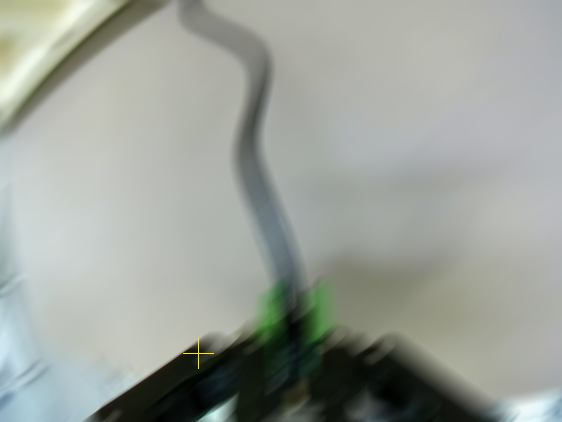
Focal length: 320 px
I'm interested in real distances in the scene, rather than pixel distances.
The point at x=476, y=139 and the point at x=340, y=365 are 16.8 centimetres apart.
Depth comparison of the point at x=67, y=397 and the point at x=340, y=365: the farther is the point at x=67, y=397.
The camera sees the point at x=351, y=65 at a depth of 20.3 centimetres.
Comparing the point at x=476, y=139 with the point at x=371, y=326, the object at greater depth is the point at x=371, y=326.
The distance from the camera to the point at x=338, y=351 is 9.5 centimetres.
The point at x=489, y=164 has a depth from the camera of 17.5 centimetres.
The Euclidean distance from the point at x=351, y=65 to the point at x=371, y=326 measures 18.6 centimetres.
